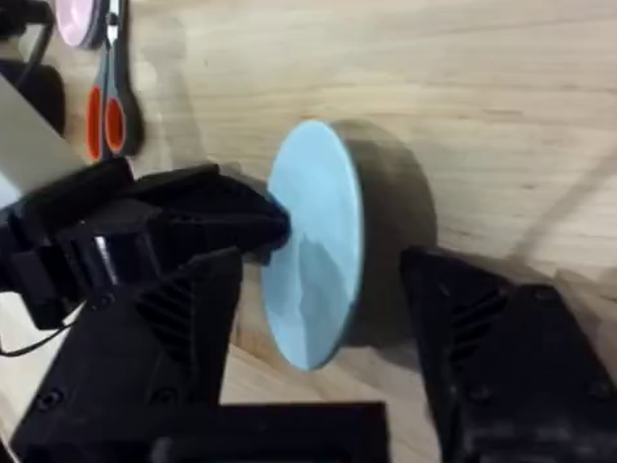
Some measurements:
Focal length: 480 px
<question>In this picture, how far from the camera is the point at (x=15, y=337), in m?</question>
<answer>about 0.654 meters</answer>
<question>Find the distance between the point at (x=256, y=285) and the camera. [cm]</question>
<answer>about 28.9 centimeters</answer>
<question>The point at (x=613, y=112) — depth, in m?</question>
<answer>about 0.155 meters</answer>
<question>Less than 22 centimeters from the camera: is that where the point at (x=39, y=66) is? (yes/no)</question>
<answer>no</answer>
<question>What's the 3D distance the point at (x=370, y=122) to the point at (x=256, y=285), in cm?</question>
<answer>about 12.2 centimeters</answer>
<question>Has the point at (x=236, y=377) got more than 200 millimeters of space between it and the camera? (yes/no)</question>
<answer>yes</answer>
